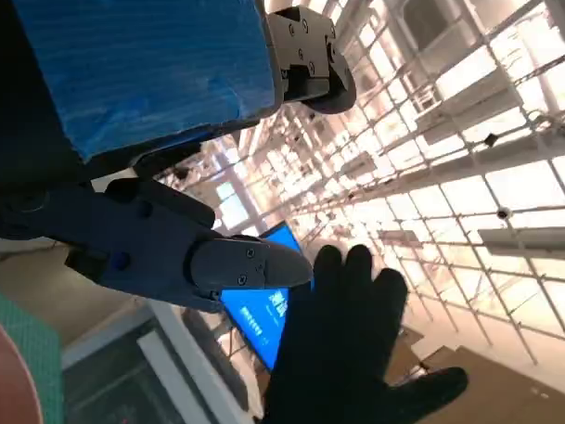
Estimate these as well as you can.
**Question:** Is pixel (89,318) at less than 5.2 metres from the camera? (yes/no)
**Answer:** yes

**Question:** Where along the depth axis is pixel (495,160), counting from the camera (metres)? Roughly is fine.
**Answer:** Around 3.31 metres.

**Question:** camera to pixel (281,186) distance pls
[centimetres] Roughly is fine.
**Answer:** About 671 centimetres from the camera.

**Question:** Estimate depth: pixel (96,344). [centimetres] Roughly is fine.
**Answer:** The depth is 128 centimetres.

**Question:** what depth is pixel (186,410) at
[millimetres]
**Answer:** It's roughly 1102 millimetres from the lens.

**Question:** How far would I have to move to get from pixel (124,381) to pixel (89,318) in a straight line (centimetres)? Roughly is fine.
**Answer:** Approximately 101 centimetres.

